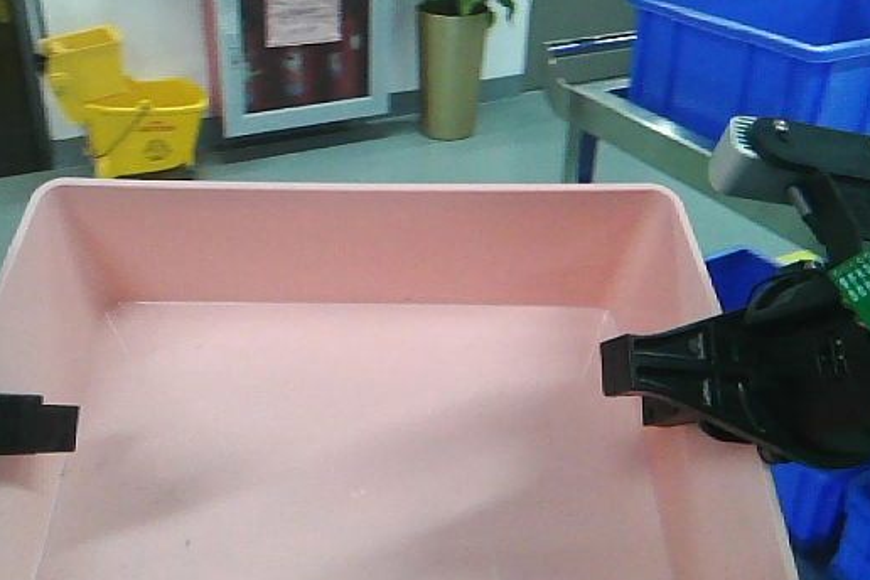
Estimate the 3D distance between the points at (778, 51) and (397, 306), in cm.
78.4
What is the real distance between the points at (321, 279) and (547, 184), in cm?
13.9
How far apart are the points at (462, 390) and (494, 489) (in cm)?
5.8
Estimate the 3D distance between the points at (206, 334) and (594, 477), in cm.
22.5
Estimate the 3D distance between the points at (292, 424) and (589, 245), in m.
0.186
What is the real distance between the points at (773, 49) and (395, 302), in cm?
78.8
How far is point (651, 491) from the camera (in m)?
0.419
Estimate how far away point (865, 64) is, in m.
1.047
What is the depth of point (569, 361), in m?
0.466
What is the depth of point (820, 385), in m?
0.280
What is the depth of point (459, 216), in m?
0.432
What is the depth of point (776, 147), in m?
0.300
